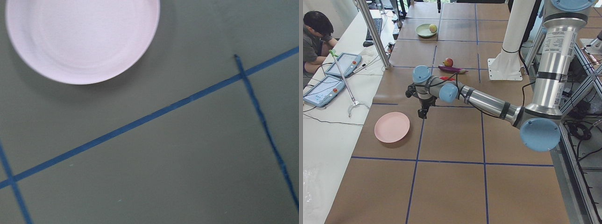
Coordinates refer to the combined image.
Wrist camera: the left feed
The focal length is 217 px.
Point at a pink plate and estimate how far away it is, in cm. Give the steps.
Location: (81, 38)
Edge pixels: (11, 42), (150, 42)
Size in pixels = 150 - 11 = 139 px
Real size ≈ 21.9 cm
Depth = focal length × real size / size in pixels = 217 × 21.9 / 139 = 34.2 cm
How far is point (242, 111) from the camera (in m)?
0.370
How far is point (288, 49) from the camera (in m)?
0.375
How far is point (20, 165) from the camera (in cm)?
35.7
